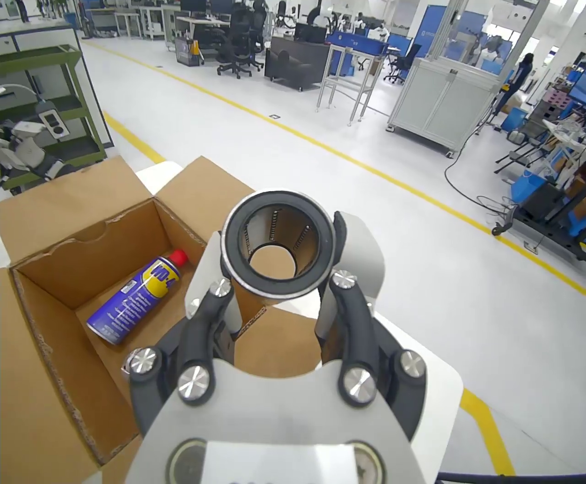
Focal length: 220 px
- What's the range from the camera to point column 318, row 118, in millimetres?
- approx. 2856 mm
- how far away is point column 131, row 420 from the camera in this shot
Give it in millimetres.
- approx. 272 mm
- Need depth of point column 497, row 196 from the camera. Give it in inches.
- approx. 85.8 in
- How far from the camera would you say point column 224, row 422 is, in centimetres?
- approx. 5.1 cm
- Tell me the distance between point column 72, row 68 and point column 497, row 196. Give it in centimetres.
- approx. 371.2 cm
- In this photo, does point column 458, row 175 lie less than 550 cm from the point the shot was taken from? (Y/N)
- Y
